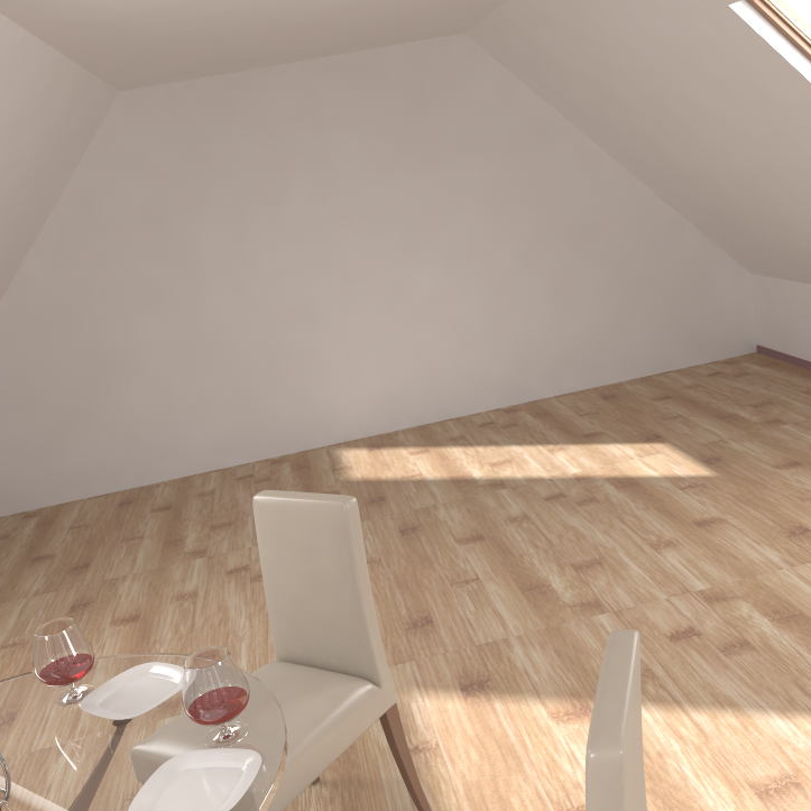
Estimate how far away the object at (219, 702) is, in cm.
205.2
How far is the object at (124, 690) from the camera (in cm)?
230.3
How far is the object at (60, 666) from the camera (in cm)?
234.8
